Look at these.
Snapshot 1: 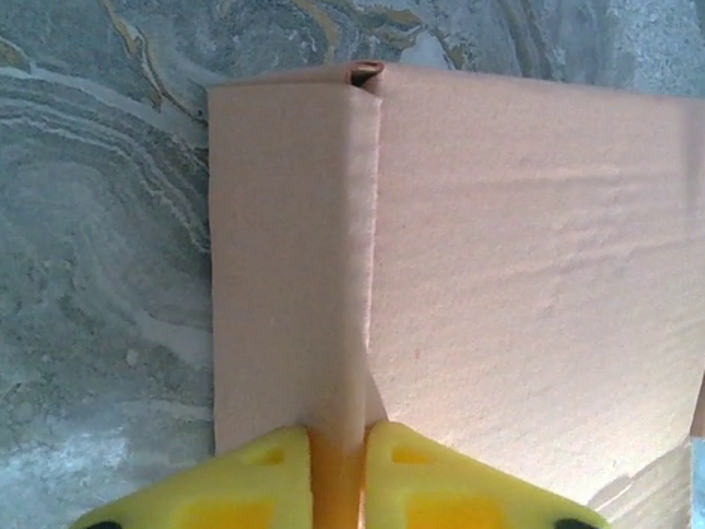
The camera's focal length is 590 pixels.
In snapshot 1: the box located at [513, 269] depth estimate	108 millimeters
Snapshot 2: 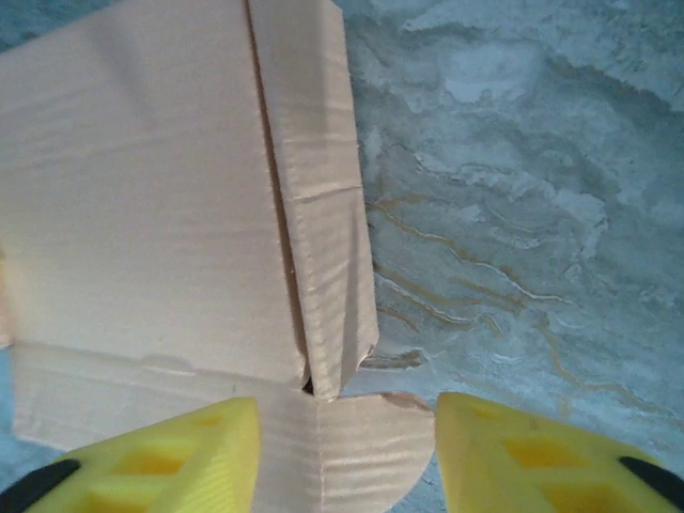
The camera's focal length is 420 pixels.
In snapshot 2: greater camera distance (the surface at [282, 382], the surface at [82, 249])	the surface at [82, 249]
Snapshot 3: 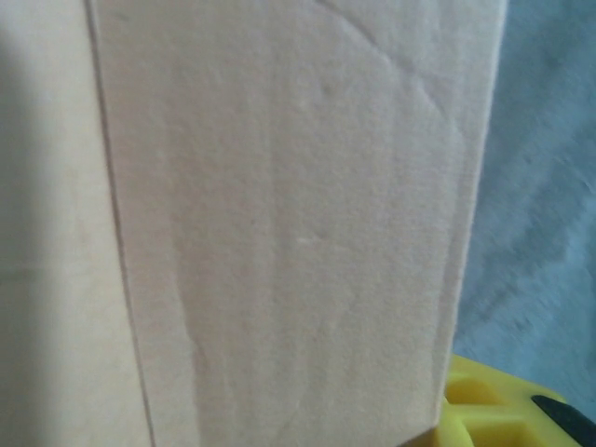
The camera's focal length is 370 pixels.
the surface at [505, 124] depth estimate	131 millimeters
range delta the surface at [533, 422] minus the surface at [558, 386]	-85 millimeters
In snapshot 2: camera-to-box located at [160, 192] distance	113 millimeters
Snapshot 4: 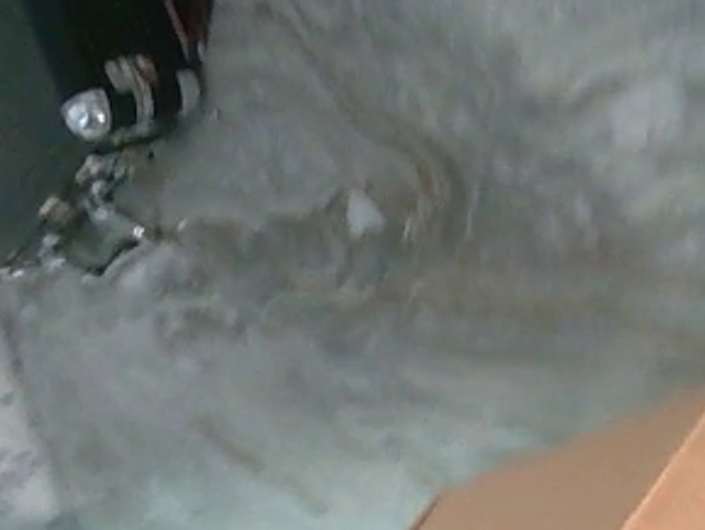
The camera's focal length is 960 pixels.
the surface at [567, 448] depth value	280 millimeters
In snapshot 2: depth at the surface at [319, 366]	105 millimeters
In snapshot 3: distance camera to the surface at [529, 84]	127 millimeters
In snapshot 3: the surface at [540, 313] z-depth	138 millimeters
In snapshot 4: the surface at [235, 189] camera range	439 millimeters
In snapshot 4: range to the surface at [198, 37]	416 millimeters
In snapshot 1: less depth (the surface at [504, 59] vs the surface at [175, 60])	the surface at [175, 60]
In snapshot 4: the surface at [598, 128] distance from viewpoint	275 millimeters
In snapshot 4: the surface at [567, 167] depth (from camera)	288 millimeters
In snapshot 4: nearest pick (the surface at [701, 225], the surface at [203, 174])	the surface at [701, 225]
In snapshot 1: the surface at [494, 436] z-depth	118 millimeters
